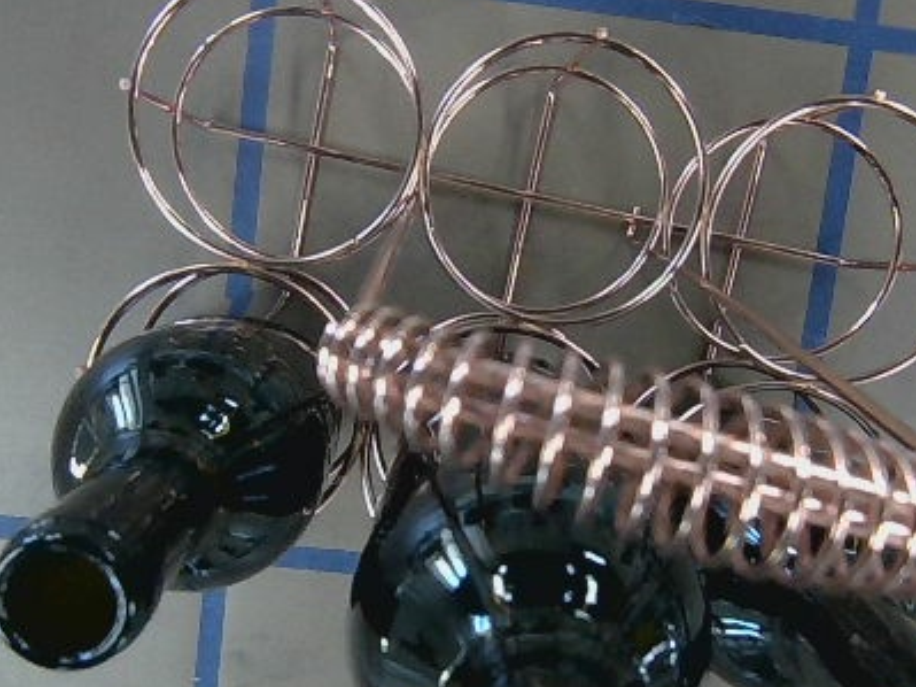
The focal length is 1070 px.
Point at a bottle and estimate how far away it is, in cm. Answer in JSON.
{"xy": [191, 437], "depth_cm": 24.9}
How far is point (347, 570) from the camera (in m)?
0.454
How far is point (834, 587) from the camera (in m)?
0.125
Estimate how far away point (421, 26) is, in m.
0.419
